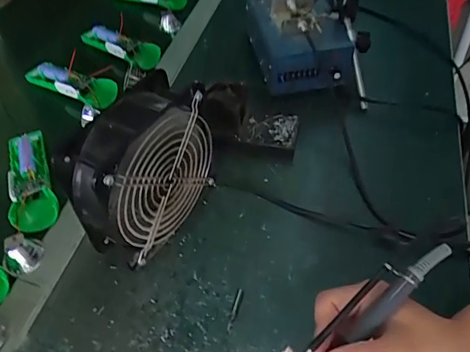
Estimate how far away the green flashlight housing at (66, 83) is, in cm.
56.8
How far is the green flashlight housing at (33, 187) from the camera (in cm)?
49.3
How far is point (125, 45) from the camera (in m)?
0.584
